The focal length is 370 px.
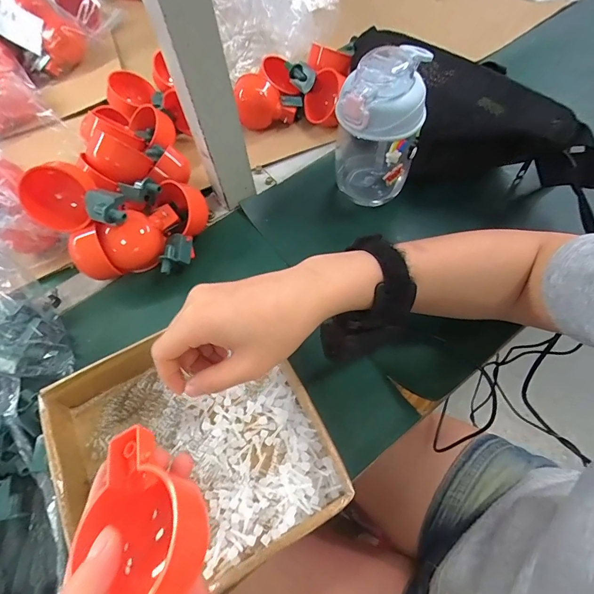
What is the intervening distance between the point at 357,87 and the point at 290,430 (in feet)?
0.955

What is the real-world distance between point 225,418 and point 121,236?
213mm

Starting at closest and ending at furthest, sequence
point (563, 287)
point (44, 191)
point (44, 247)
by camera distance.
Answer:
point (563, 287), point (44, 191), point (44, 247)

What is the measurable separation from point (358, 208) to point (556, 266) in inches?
8.36

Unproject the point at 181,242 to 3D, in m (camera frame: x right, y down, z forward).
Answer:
(-0.122, -0.057, 0.390)

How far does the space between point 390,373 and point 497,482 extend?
0.727ft

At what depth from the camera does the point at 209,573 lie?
10.39 inches

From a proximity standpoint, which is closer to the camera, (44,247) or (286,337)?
(286,337)

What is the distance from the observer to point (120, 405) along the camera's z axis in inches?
12.59

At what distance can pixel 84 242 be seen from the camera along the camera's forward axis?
1.194ft

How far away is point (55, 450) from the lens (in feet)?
0.932

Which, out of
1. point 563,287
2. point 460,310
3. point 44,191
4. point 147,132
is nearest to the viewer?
point 563,287

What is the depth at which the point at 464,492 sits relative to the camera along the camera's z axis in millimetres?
422

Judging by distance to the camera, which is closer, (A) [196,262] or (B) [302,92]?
(A) [196,262]

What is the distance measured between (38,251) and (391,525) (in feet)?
1.733

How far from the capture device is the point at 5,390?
32.3 cm

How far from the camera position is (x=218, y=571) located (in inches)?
10.45

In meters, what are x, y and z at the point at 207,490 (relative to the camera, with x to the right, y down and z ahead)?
(-0.070, 0.152, 0.291)

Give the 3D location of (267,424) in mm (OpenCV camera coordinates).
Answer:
(-25, 107, 312)

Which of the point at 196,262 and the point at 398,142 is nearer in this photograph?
the point at 398,142

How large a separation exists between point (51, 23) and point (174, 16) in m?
0.455

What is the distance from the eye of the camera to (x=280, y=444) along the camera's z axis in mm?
300

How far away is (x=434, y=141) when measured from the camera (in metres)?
0.401
